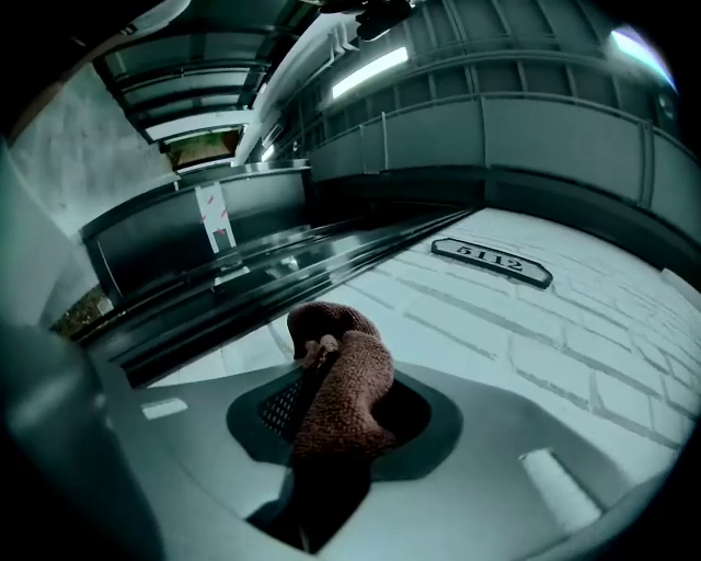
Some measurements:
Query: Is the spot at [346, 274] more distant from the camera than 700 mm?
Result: no
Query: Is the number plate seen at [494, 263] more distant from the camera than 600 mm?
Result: no
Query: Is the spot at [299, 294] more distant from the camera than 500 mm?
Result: no
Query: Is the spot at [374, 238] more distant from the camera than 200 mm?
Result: yes
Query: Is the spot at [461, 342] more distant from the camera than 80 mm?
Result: yes
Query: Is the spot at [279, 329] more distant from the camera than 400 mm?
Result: no
